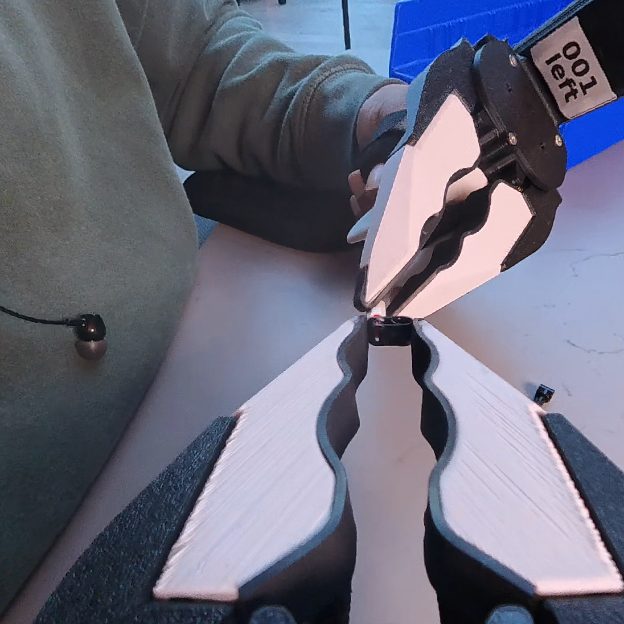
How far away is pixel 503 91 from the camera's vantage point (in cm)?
20.8

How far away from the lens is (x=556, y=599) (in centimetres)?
5.3

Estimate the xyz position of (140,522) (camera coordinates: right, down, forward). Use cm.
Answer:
(-2.6, 3.4, 7.5)

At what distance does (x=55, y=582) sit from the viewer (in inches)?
7.75

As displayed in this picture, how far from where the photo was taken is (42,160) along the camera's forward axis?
0.26 m

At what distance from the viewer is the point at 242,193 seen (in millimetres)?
388

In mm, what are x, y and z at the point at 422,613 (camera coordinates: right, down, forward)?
(44, 117, 159)

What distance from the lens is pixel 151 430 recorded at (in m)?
0.25

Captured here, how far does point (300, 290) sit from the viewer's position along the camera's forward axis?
32.1 centimetres

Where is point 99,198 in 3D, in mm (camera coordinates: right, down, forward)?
(-108, -57, 285)

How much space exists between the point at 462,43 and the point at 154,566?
0.22 metres

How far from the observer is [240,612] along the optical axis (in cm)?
6.0

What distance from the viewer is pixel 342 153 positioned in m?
0.33
